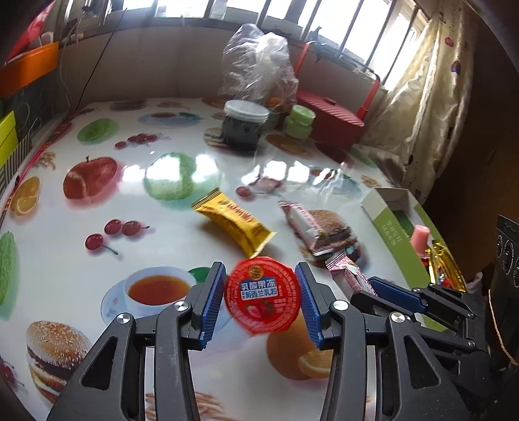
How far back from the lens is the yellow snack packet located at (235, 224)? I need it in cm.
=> 17.5 centimetres.
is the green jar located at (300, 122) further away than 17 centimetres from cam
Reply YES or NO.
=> YES.
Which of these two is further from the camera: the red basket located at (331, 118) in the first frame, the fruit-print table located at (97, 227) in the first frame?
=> The red basket.
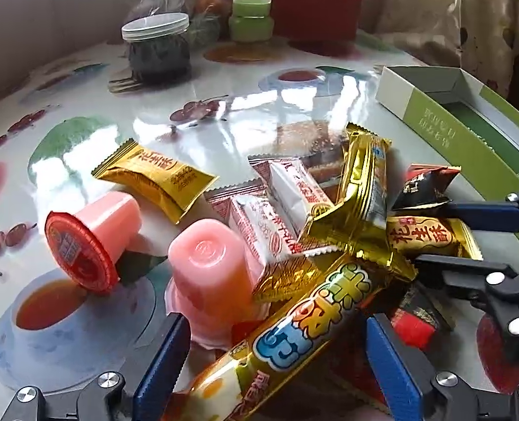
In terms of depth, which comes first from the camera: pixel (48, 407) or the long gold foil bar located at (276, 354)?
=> Pixel (48, 407).
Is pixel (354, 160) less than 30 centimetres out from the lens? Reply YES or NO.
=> YES.
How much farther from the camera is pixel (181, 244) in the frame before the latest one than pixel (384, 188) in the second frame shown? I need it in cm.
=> 3.1 centimetres.
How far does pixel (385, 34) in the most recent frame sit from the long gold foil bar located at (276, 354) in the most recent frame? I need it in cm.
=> 75.5 centimetres.
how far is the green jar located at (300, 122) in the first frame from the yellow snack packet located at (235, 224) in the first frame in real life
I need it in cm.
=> 27.5 centimetres.
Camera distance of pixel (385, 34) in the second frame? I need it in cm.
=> 59.8 centimetres.
